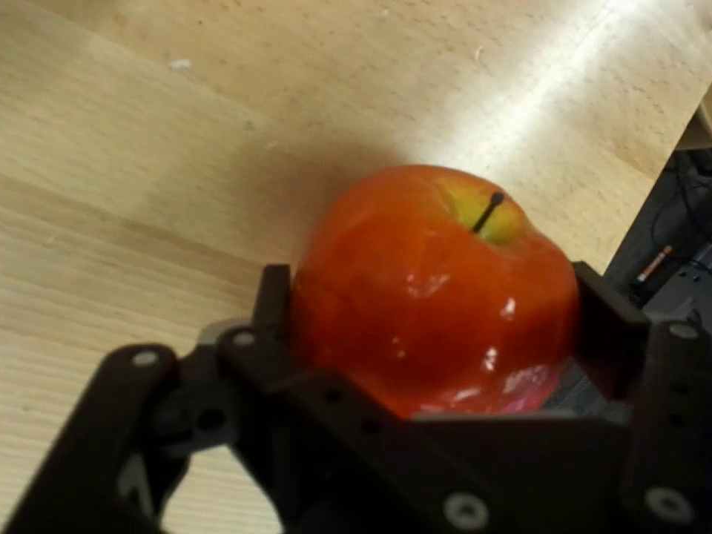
distance camera to the round red-orange apple at (397, 334):
12.3 centimeters.
depth reading for pixel (65, 389):
16.6 centimeters.
lens-to-pixel (348, 336) distance:
12.7 centimeters.
distance between the round red-orange apple at (397, 334) and pixel (348, 336):
1.2 centimeters.
farther of pixel (25, 181) and pixel (676, 297):
Pixel (676, 297).
pixel (55, 26) distance to camera:
13.6 centimeters.
pixel (86, 366) depth estimate:
16.6 centimeters.
